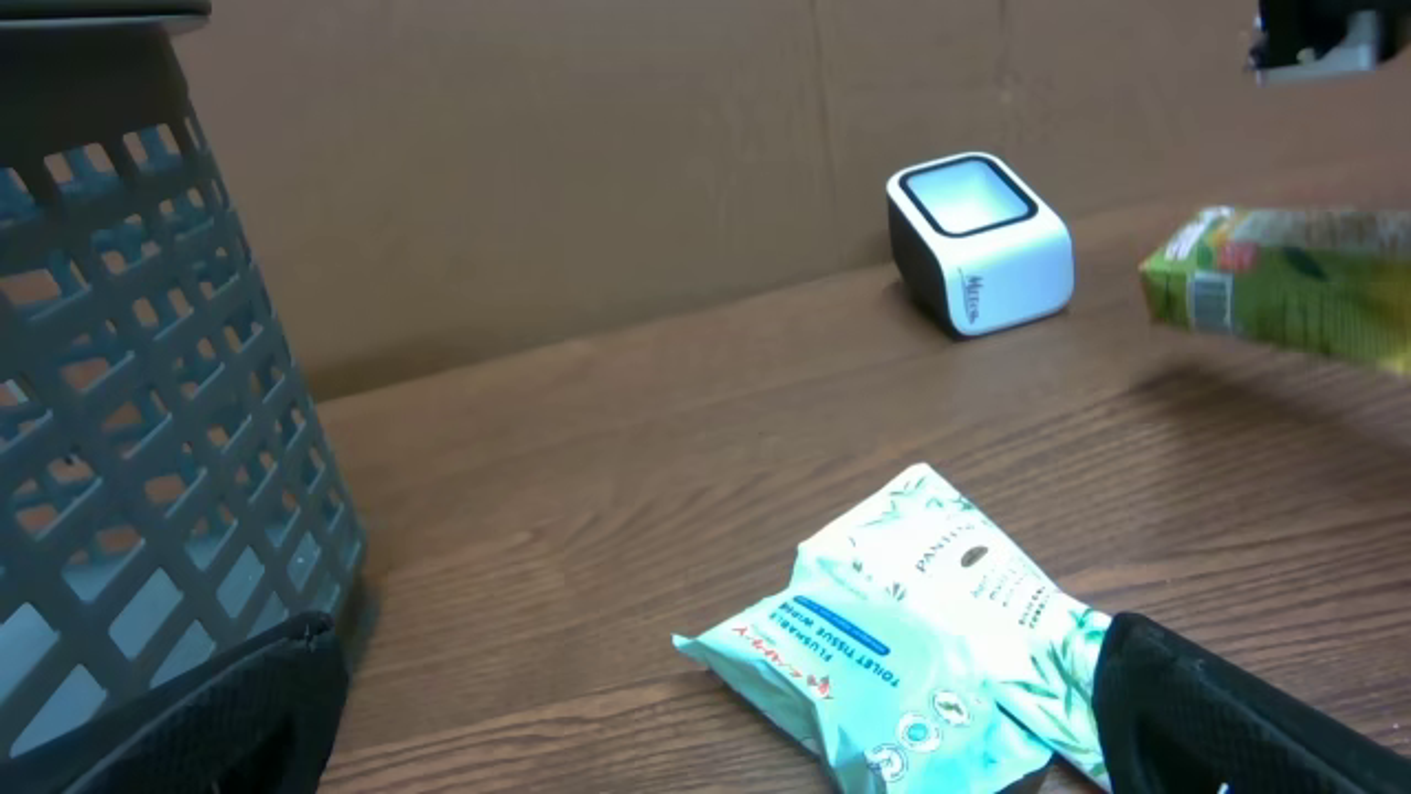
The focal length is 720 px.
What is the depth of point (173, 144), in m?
0.264
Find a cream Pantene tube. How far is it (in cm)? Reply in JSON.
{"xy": [913, 543], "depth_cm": 29.2}
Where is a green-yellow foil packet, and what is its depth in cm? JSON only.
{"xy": [1282, 276], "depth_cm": 31.6}
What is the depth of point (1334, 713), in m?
0.229
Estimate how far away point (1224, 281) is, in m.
0.335
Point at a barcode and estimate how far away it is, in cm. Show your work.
Location: (1213, 285)
Endpoints: (1210, 272), (1210, 331)
Size in the image = 331 - 272 = 59 px
Real size: about 2.9 cm
Distance from the camera = focal length * real size / size in the image = 720 * 2.9 / 59 = 35.4 cm
